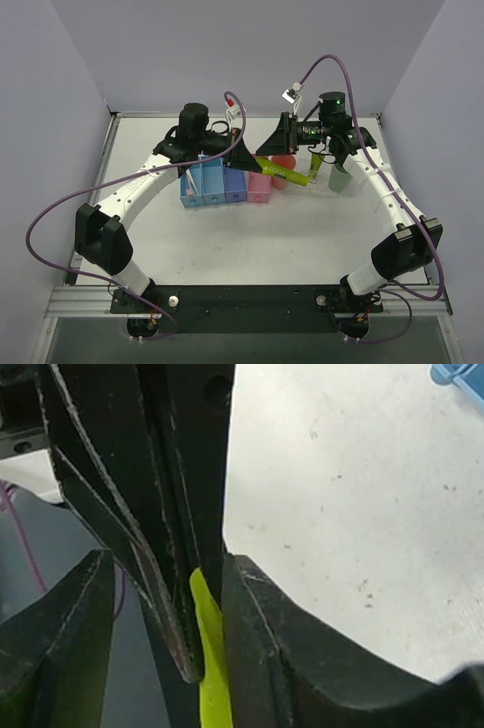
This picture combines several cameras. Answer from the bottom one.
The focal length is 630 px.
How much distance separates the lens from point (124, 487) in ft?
0.502

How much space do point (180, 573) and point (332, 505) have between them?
0.399 meters

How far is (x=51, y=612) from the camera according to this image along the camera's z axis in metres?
0.100

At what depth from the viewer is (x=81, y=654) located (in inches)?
3.84

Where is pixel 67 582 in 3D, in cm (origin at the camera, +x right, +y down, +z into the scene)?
(-3.3, 0.7, 11.7)

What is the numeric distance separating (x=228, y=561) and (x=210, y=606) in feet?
0.101

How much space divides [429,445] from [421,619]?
0.435ft

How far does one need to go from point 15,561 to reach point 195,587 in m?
0.847

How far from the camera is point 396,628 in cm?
49.0

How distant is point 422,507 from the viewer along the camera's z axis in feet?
1.608

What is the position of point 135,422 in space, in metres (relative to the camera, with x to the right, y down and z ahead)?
(-0.026, -0.030, 0.148)

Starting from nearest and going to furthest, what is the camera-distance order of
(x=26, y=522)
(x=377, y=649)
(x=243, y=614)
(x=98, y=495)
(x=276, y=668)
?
1. (x=276, y=668)
2. (x=243, y=614)
3. (x=98, y=495)
4. (x=377, y=649)
5. (x=26, y=522)

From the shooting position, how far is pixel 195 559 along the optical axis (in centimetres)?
16.5

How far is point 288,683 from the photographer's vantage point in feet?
0.249

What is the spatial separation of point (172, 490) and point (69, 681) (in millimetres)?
81

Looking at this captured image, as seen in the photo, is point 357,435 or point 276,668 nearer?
point 276,668

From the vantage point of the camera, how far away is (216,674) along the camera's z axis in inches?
6.42

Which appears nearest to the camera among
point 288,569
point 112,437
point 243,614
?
point 243,614

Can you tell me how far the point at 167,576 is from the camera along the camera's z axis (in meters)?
0.164

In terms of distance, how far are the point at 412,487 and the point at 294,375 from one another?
181mm

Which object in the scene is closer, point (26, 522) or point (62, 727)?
point (62, 727)

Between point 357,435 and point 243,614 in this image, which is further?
point 357,435

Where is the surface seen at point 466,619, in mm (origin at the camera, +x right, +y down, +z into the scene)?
(154, 49, 453)
